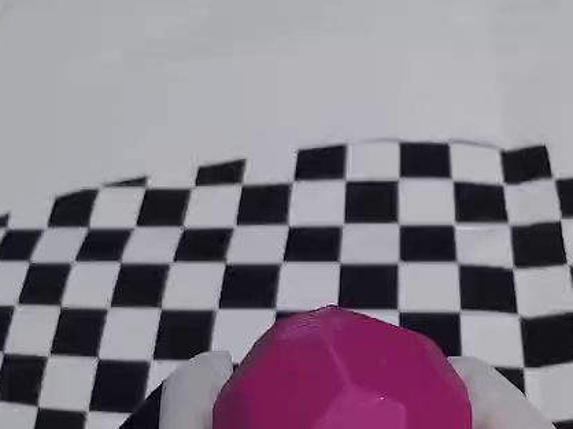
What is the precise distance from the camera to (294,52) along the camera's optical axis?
345 mm

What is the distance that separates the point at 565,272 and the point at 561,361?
0.118 ft

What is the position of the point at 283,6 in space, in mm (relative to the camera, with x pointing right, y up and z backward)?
(-4, 107, -373)

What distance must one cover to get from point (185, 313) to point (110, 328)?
2.8cm

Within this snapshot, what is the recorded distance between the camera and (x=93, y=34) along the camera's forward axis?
15.07 inches

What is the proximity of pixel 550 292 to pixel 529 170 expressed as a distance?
58mm

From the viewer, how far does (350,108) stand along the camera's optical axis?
0.313 m

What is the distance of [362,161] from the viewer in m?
0.292

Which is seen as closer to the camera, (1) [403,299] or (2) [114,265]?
(1) [403,299]

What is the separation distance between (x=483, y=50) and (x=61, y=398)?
23.7 cm

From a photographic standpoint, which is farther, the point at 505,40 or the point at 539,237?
the point at 505,40

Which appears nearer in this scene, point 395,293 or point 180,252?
point 395,293

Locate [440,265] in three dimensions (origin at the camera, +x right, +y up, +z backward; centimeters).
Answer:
(5.3, -1.7, -25.4)

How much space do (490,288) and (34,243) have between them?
177 mm

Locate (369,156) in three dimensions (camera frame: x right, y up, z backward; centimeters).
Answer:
(3.2, 2.2, -29.2)

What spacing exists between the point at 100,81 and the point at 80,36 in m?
0.051

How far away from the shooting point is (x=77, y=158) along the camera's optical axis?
0.317 m

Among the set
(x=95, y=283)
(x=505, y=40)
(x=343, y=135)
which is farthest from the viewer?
(x=505, y=40)

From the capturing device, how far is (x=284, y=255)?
265 mm

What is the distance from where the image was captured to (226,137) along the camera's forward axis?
1.022ft

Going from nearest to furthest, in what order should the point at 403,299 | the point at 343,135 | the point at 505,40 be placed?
the point at 403,299 < the point at 343,135 < the point at 505,40

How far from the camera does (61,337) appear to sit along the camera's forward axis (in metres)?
0.254

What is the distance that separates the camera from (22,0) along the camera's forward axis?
1.403 ft
